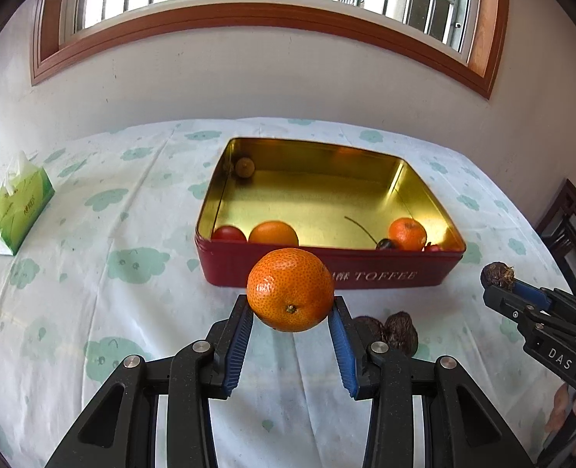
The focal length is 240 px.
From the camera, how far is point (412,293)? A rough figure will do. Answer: 0.20 metres.
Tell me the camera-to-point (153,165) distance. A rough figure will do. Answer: 0.30 metres.
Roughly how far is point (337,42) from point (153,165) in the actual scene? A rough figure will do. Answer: 0.51 metres.
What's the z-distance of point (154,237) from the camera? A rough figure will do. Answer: 0.21 metres.
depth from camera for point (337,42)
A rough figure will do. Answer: 0.44 metres.
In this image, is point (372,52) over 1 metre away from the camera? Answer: No.
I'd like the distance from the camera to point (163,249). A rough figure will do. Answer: 0.20 metres.
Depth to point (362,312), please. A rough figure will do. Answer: 0.18 metres.
